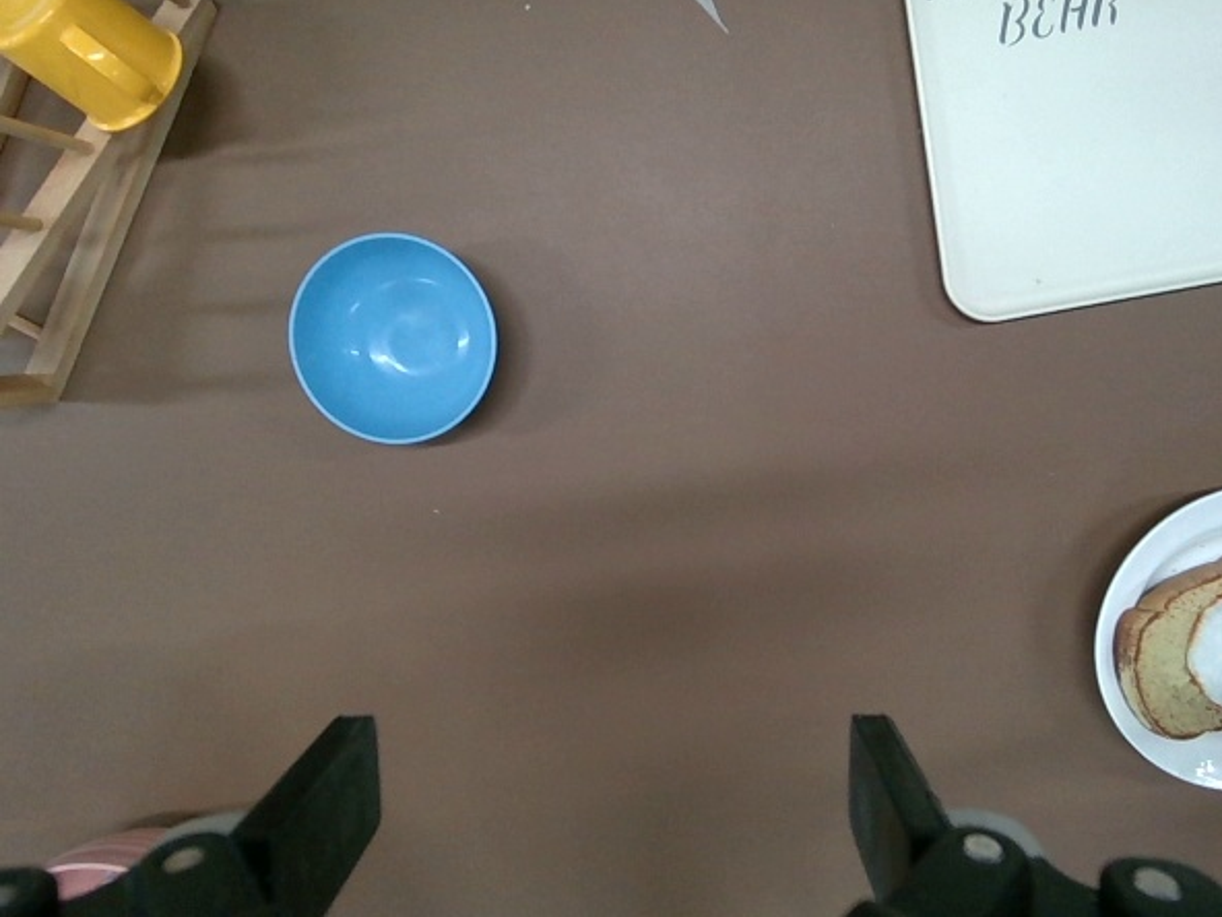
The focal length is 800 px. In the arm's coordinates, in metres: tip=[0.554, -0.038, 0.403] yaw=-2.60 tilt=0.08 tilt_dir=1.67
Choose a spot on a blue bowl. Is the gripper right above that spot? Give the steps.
Blue bowl: at (393, 323)
Going straight down, the gripper lands at: (672, 425)
Error right in the picture ≈ -0.191 m
Error up in the picture ≈ 0.076 m
Picture right, in the arm's axes = (cos(yaw), sin(yaw)) = (cos(-2.60), sin(-2.60)) = (-0.857, -0.516)
Picture up, in the arm's axes = (-sin(yaw), cos(yaw)) = (0.516, -0.857)
Move = error right · picture right + error up · picture up = -0.191 · (-0.857, -0.516) + 0.076 · (0.516, -0.857) = (0.203, 0.033) m
Target = tip + move = (0.554, -0.038) + (0.203, 0.033) = (0.757, -0.005) m
Length of the move = √(0.203² + 0.033²) = 0.206 m
Lined up (within 0.02 m)? 0.206 ≥ 0.02, so no
